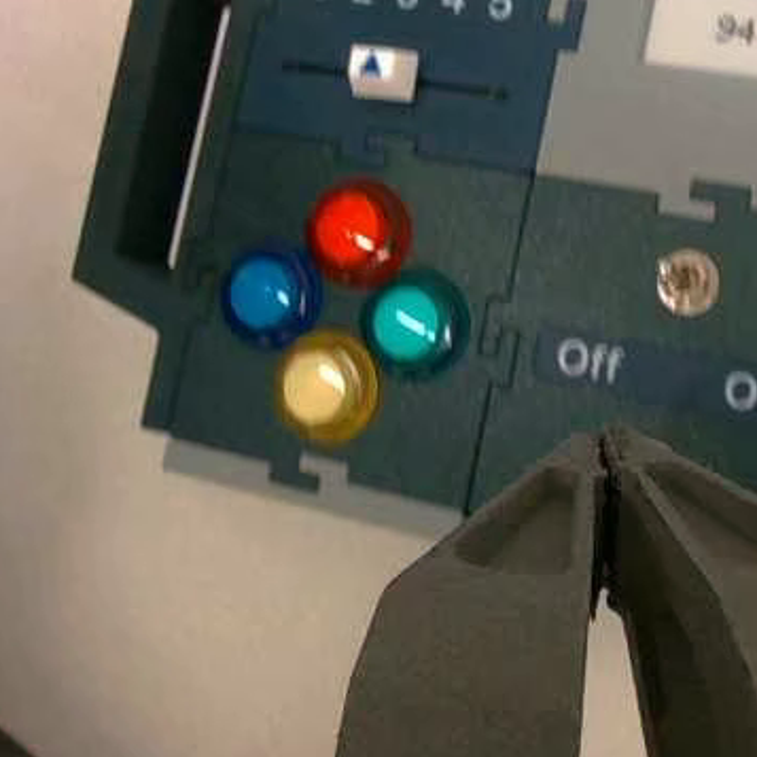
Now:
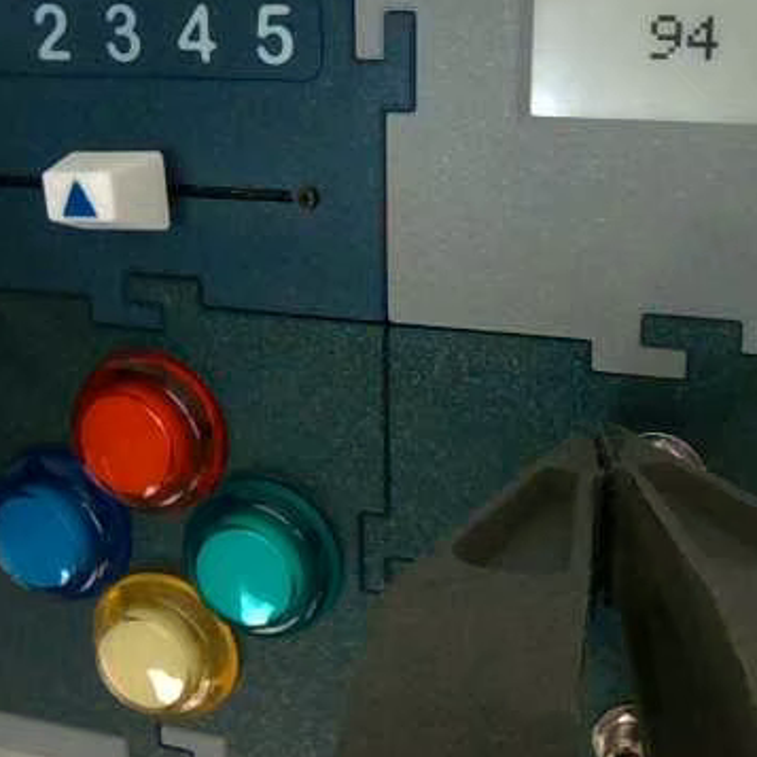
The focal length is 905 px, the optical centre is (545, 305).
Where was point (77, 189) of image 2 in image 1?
[372, 59]
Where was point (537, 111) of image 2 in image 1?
[648, 60]
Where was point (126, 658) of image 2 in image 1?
[300, 386]
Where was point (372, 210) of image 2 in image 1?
[538, 106]
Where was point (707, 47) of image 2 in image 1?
[748, 36]
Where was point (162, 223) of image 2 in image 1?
[408, 96]
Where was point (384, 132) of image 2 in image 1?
[556, 62]
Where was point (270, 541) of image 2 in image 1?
[426, 307]
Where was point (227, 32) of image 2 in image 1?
out of view
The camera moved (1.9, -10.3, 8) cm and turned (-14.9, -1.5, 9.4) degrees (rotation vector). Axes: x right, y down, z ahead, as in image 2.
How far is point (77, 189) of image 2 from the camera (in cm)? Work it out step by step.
In image 1: (372, 59)
Lens distortion: small
With the camera's turn undone = (372, 59) rotated by (14.9, 1.5, -9.4) degrees = (317, -181)
Disparity in y = -181 - 189 = -370 px
Pixels from centre = -181 - 305 = -486 px
Depth = (focal length * move down - pixels from centre * move ahead) / disparity = (905 * (-10.3) - (-486) * 8) / (-370) = (-9321.5 - (-3888)) / (-370) = -5433.5 / (-370) = 14.7 cm
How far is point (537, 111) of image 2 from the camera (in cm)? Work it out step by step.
In image 1: (648, 60)
Lens distortion: small
With the camera's turn undone = (648, 60) rotated by (14.9, 1.5, -9.4) degrees = (618, -237)
Disparity in y = -237 - 111 = -348 px
Pixels from centre = -237 - 305 = -542 px
Depth = (focal length * move down - pixels from centre * move ahead) / disparity = (905 * (-10.3) - (-542) * 8) / (-348) = (-9321.5 - (-4336)) / (-348) = -4985.5 / (-348) = 14.3 cm
